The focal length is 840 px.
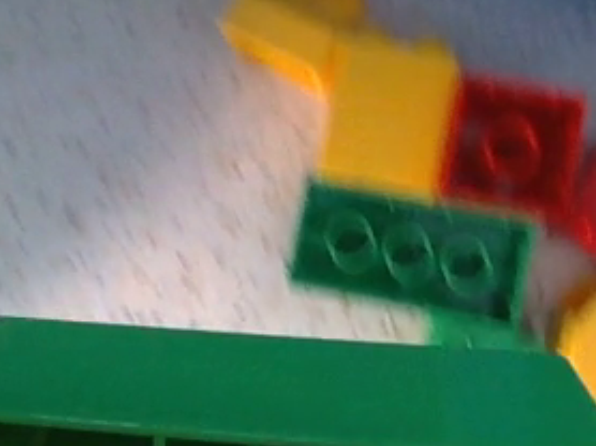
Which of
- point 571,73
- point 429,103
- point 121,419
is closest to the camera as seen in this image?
point 121,419

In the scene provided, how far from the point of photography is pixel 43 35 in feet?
0.861

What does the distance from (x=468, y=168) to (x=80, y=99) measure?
0.123 metres

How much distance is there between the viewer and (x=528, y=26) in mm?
254

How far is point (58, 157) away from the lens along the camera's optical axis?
0.262m

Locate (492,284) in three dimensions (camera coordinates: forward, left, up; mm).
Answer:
(235, -53, -17)

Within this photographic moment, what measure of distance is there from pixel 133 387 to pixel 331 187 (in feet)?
0.524

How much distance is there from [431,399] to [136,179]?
19.4 cm

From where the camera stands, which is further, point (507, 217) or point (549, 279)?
point (549, 279)

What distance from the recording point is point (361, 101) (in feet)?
0.738

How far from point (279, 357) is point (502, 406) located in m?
0.022

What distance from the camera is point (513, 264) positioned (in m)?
0.234

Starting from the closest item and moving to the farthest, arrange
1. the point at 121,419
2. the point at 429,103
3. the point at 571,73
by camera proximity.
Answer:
1. the point at 121,419
2. the point at 429,103
3. the point at 571,73

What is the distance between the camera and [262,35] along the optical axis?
0.749 feet

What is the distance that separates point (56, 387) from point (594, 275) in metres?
0.207

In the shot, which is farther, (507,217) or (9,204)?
(9,204)

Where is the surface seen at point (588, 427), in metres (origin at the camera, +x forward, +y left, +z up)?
(0.078, -0.026, -0.018)

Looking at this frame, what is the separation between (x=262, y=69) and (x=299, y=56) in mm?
32

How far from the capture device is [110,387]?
7.8 cm

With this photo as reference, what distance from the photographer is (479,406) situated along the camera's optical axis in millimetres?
80

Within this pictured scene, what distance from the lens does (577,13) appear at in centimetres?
25.4

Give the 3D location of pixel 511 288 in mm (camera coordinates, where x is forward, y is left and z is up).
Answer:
(235, -58, -18)

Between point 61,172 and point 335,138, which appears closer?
point 335,138
